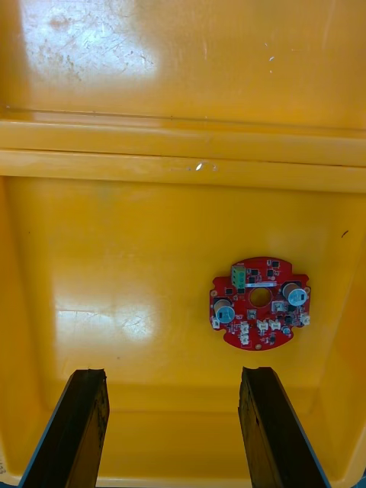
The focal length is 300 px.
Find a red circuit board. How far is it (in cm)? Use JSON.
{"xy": [268, 282], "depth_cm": 26.2}
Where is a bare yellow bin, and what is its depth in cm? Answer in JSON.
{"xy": [125, 166], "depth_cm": 17.0}
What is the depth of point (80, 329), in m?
0.287
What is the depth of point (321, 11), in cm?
19.7
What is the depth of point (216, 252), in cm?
25.9
